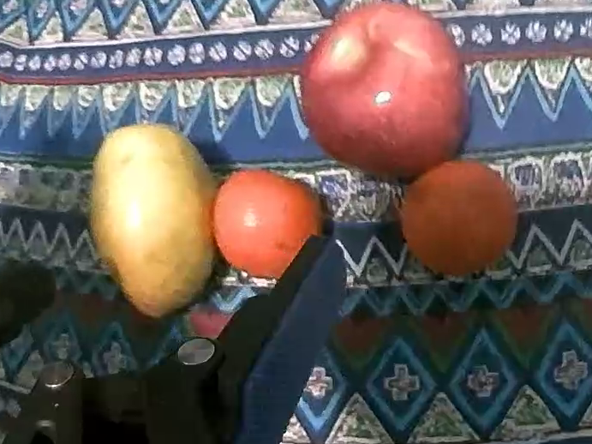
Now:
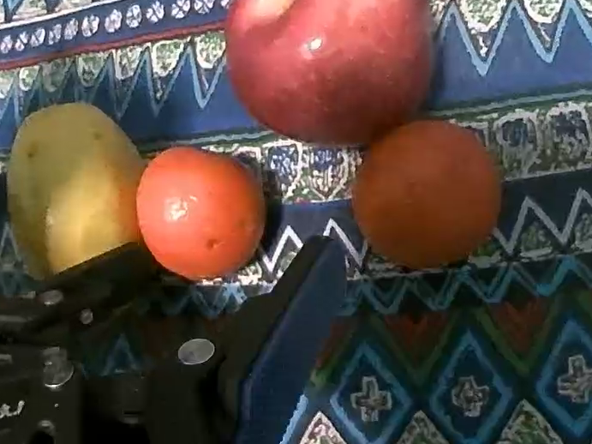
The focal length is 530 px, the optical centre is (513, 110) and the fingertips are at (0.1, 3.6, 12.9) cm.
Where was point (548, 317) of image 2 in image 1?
[547, 320]
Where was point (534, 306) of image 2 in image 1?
[536, 311]
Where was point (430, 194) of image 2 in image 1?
[466, 216]
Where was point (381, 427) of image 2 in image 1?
[409, 405]
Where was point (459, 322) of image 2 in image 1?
[476, 322]
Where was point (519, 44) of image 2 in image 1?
[530, 104]
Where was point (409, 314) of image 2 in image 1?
[435, 314]
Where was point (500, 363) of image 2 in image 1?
[508, 355]
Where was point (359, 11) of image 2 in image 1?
[420, 74]
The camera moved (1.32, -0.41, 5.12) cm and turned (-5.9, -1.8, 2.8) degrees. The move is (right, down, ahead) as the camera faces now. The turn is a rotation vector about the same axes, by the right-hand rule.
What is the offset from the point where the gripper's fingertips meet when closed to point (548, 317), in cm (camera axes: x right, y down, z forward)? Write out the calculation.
Same point in image 1: (547, 320)
Lens distortion: large, but it mostly cancels out here
Without the rotation = (547, 320) rotated by (5.9, 1.8, -2.8) degrees = (571, 257)
Shift in y = 257 − 317 = -60 px
Pixels from centre = 257 − 110 = 147 px
Depth = (focal length × move down − pixels from centre × move ahead) ÷ shift = (530 × (-0.41) − 147 × 5.12) ÷ (-60) = (-217.3 − 752.64) ÷ (-60) = -969.94 ÷ (-60) = 16.2 cm
Right of the camera ≈ 1.1 cm
Down from the camera ≈ 6.7 cm
From the fingertips = (right, down, depth) − fingertips = (1.1, 6.7, 16.2) − (0.1, 3.6, 12.9) = (1.0, 3.1, 3.3) cm
If I closed now, would that point be between the fingertips? no
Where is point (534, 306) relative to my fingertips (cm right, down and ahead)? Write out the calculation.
Same point in image 1: (536, 311)
Lens distortion: small
Without the rotation = (536, 311) rotated by (5.9, 1.8, -2.8) degrees = (560, 249)
Shift in y = 249 − 306 = -57 px
Pixels from centre = 249 − 110 = 139 px
Depth = (focal length × move down − pixels from centre × move ahead) ÷ shift = (530 × (-0.41) − 139 × 5.12) ÷ (-57) = (-217.3 − 711.68) ÷ (-57) = -928.98 ÷ (-57) = 16.3 cm
Right of the camera ≈ 0.7 cm
Down from the camera ≈ 6.3 cm
From the fingertips = (right, down, depth) − fingertips = (0.7, 6.3, 16.3) − (0.1, 3.6, 12.9) = (0.6, 2.7, 3.4) cm
If I closed now, would that point be between the fingertips? no
